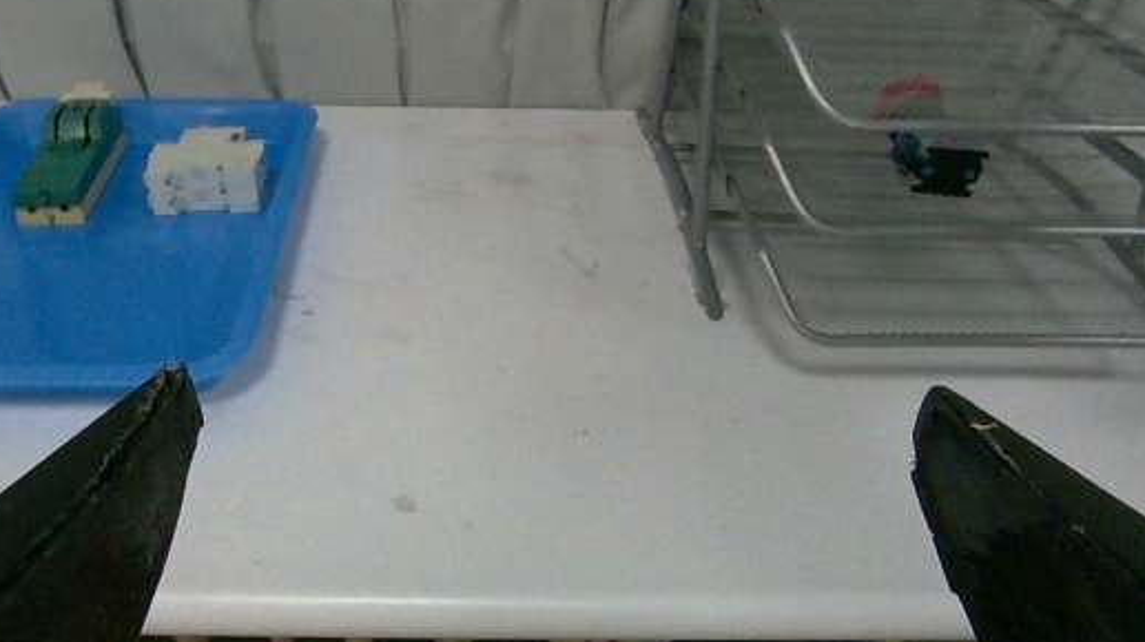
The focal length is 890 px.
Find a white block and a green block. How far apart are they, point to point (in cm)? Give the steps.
White block: pixel (207, 173), depth ≈ 60.7 cm
Green block: pixel (69, 162), depth ≈ 62.2 cm
Gap across the image ≈ 10.2 cm
Depth gap = 62.2 − 60.7 = 1.5 cm
Straight-line distance = √(gap across the image² + depth gap²) = √(10.2² + 1.5²) = 10.3 cm
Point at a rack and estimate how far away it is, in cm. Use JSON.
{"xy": [709, 91], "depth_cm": 54.9}
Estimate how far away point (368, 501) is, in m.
0.409
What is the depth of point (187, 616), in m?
0.359
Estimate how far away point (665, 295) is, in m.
0.546
